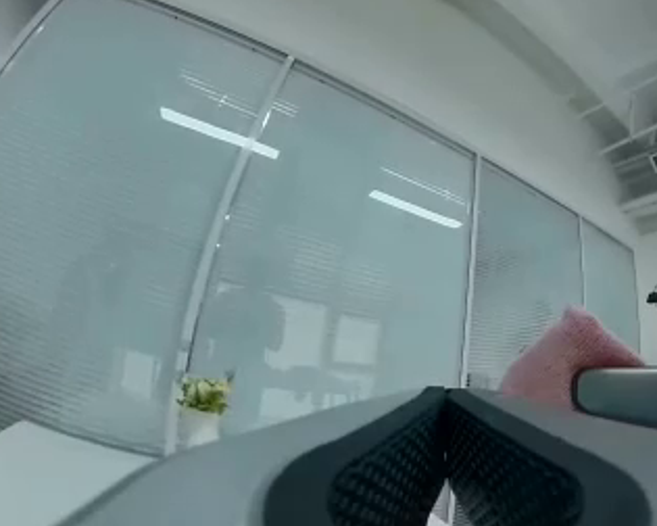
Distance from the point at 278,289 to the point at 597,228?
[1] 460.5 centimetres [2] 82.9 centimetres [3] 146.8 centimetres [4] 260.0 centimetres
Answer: 4
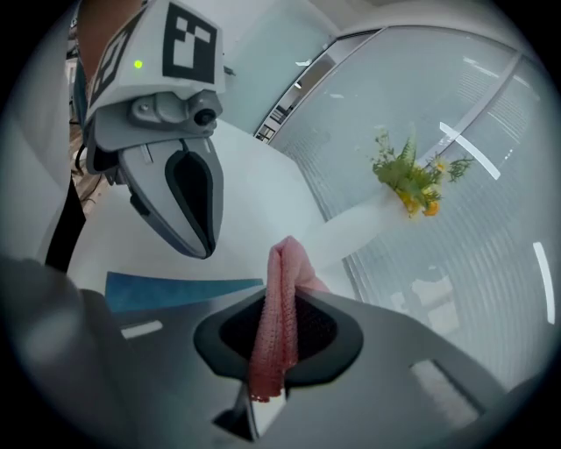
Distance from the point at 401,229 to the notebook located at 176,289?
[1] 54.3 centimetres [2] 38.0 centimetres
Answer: 1
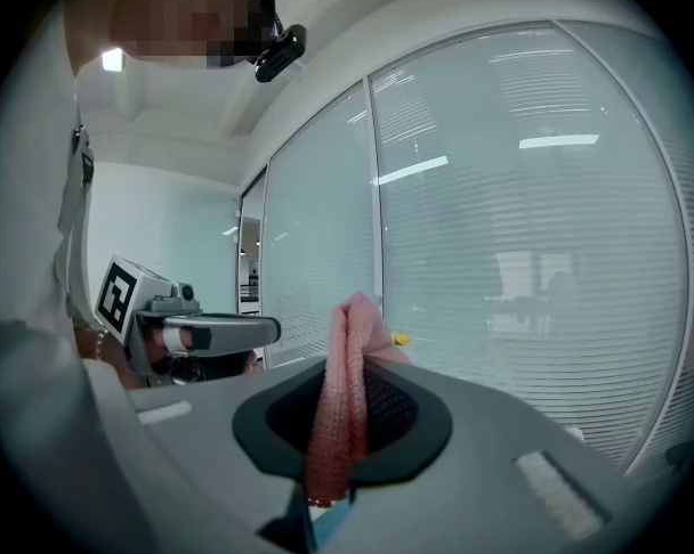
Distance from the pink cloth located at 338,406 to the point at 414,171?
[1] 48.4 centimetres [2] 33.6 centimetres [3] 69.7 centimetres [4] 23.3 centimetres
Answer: 3
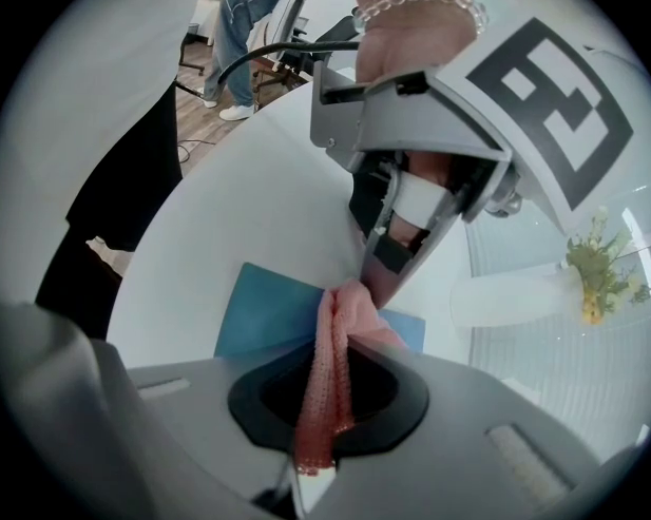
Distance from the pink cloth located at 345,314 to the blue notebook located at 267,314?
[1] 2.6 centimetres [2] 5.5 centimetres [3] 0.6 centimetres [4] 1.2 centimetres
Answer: 2
